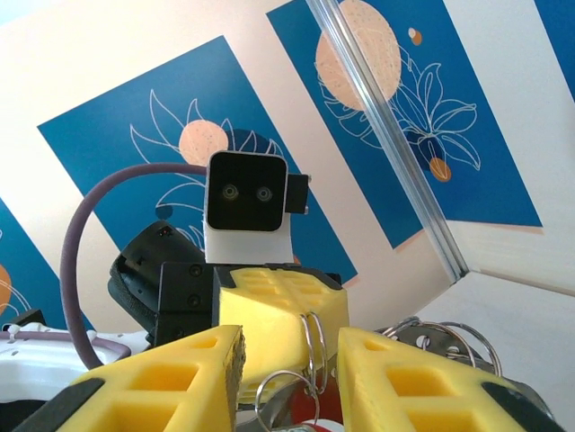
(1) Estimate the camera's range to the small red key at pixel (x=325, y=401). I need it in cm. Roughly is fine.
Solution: 14
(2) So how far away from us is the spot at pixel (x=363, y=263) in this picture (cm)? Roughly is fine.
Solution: 84
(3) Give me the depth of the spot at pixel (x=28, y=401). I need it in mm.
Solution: 334
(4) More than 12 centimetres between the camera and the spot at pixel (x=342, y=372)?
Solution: No.
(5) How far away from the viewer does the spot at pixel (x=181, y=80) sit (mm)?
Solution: 731
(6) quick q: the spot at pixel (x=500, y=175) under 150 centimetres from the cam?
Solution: Yes.
